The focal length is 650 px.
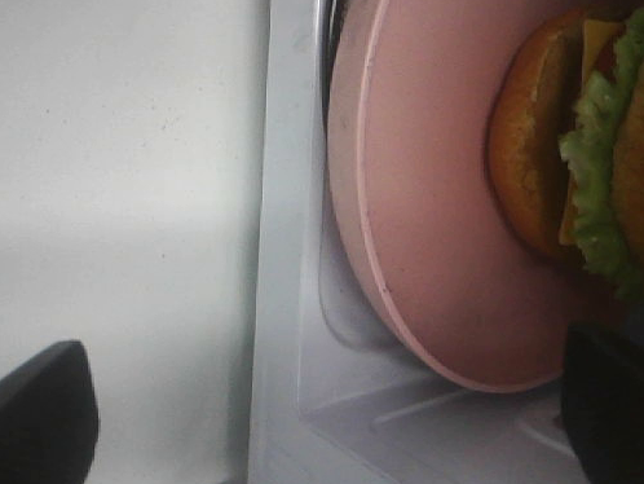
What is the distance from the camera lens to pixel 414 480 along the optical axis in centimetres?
19.3

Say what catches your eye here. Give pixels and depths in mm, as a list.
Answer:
- burger [629, 143]: 206 mm
- pink plate [436, 179]: 243 mm

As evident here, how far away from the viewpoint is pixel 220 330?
25.8 centimetres

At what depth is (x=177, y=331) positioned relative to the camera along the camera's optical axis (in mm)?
247

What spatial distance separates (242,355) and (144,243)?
0.066 metres

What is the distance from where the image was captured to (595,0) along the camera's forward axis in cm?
27.3

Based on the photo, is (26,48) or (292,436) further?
(292,436)

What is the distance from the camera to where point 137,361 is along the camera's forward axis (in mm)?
239

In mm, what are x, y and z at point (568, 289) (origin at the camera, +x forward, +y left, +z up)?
(287, -108, -20)

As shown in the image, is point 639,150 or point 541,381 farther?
point 541,381

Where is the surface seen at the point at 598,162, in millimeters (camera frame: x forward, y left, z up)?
(213, -91, 26)

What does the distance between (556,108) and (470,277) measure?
72mm

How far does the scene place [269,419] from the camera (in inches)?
9.42

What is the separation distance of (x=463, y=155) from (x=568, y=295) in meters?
0.086

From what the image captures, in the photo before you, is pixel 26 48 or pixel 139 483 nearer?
pixel 26 48

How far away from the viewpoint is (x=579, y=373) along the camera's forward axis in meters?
0.118

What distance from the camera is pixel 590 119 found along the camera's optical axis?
209 millimetres

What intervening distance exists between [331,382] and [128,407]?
2.93 inches
